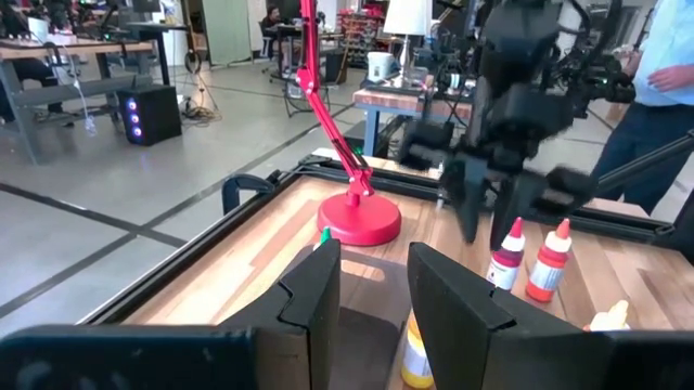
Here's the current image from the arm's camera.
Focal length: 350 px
Is the gripper going to be short of the yellow-capped bottle even after moving 8 cm in the direction it points? (yes/no)
Yes
tell me up or down in the wrist image to point at the yellow-capped bottle
Down
Horizontal alignment with the yellow-capped bottle requires moving which way, left or right?
Right
